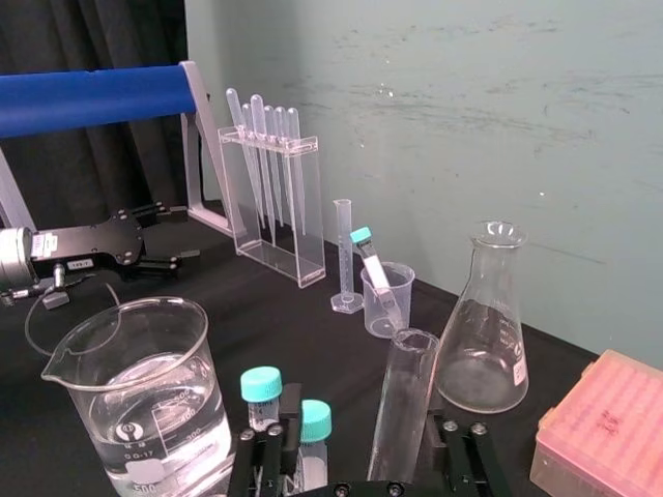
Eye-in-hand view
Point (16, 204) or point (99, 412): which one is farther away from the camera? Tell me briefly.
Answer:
Point (16, 204) is the farther one.
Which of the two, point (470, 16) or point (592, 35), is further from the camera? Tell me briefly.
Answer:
The more distant is point (470, 16).
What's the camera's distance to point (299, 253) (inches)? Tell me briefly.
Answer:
It's roughly 20.3 inches from the lens.
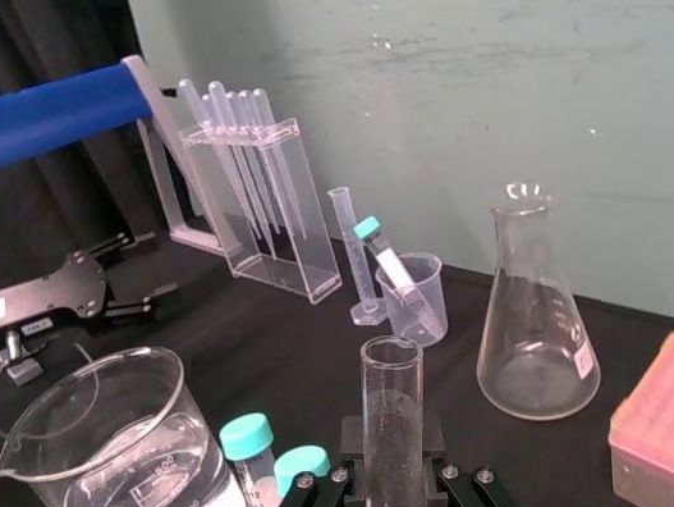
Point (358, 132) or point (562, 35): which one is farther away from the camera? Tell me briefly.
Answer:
Point (358, 132) is the farther one.
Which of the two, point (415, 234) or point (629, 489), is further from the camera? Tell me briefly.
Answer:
The more distant is point (415, 234).
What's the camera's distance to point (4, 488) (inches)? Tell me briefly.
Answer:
It's roughly 16.2 inches from the lens.
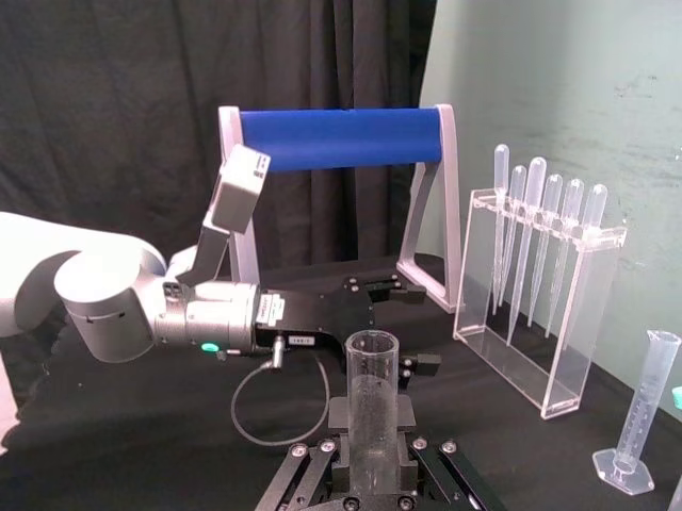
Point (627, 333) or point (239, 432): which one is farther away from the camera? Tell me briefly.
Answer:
Point (627, 333) is the farther one.
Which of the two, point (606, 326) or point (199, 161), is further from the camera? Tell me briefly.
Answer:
The more distant is point (199, 161).
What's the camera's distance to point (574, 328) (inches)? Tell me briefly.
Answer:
It's roughly 14.5 inches from the lens.
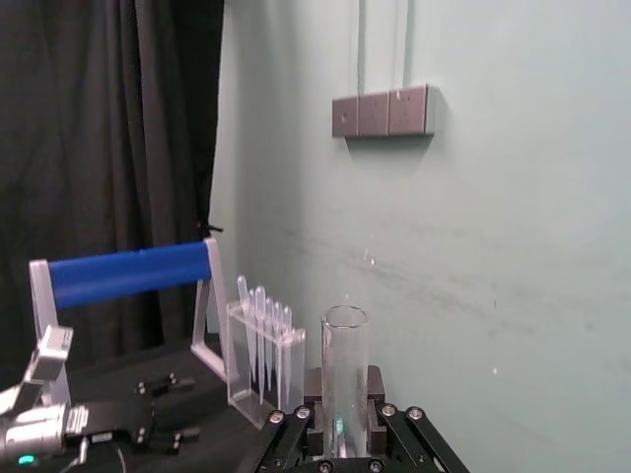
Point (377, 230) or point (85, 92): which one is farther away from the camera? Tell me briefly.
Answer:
Point (85, 92) is the farther one.
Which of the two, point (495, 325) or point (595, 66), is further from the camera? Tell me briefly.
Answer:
The more distant is point (495, 325).
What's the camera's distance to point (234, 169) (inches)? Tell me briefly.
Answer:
It's roughly 54.4 inches from the lens.
